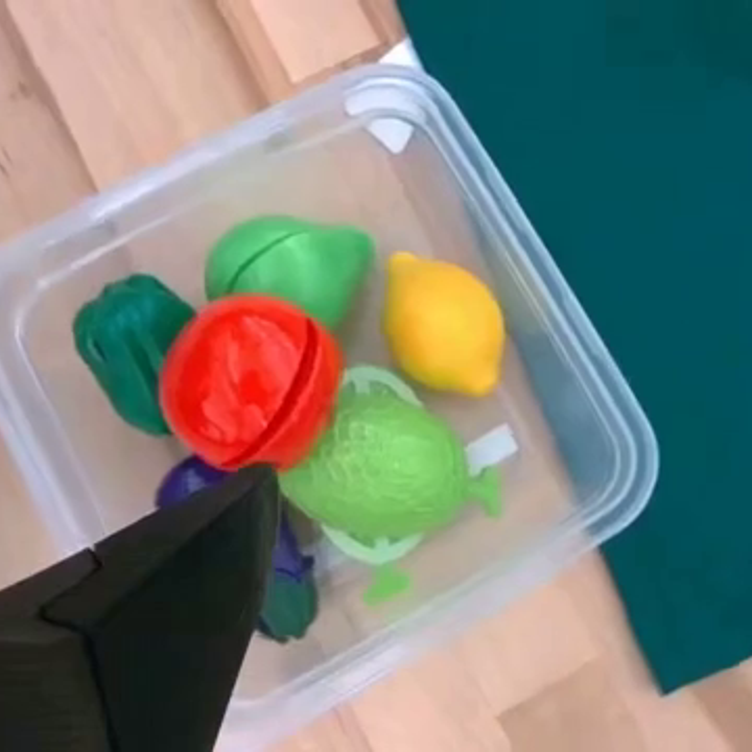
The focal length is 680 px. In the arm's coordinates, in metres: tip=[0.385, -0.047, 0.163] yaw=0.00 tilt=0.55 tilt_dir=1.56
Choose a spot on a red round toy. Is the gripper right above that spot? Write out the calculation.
Red round toy: at (251, 372)
Spot straight below the gripper: (490, 505)
Error right in the picture ≈ -0.071 m
Error up in the picture ≈ 0.036 m
Picture right, in the arm's axes = (cos(yaw), sin(yaw)) = (cos(0.00), sin(0.00)) = (1.000, 0.000)
Picture up, in the arm's axes = (-sin(yaw), cos(yaw)) = (0.000, 1.000)
Move = error right · picture right + error up · picture up = -0.071 · (1.000, 0.000) + 0.036 · (0.000, 1.000) = (-0.071, 0.036) m
New position = tip + move = (0.385, -0.047) + (-0.071, 0.036) = (0.314, -0.011) m
Length of the move = √((-0.071)² + 0.036²) = 0.080 m
Lined up (within 0.02 m)? 0.080 ≥ 0.02, so no
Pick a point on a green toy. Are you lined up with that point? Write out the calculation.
Green toy: at (293, 260)
Spot straight below the gripper: (490, 505)
Error right in the picture ≈ -0.068 m
Error up in the picture ≈ 0.080 m
Picture right, in the arm's axes = (cos(yaw), sin(yaw)) = (cos(0.00), sin(0.00)) = (1.000, 0.000)
Picture up, in the arm's axes = (-sin(yaw), cos(yaw)) = (0.000, 1.000)
Move = error right · picture right + error up · picture up = -0.068 · (1.000, 0.000) + 0.080 · (0.000, 1.000) = (-0.068, 0.080) m
New position = tip + move = (0.385, -0.047) + (-0.068, 0.080) = (0.317, 0.033) m
Length of the move = √((-0.068)² + 0.080²) = 0.105 m
Lined up (within 0.02 m)? 0.105 ≥ 0.02, so no
